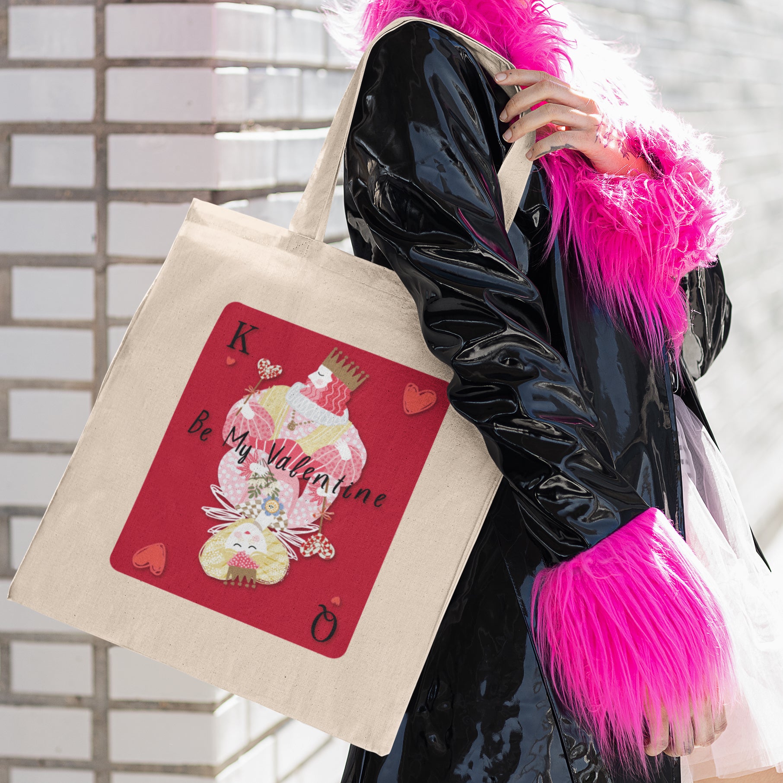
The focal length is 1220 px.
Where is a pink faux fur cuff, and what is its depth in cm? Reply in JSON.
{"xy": [630, 636], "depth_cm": 112.9}
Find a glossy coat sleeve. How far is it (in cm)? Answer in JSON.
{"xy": [478, 281], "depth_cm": 108.4}
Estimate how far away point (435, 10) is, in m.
1.169
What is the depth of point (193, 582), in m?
1.184
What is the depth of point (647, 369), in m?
1.249
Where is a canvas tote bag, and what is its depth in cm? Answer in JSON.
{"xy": [272, 469], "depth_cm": 117.3}
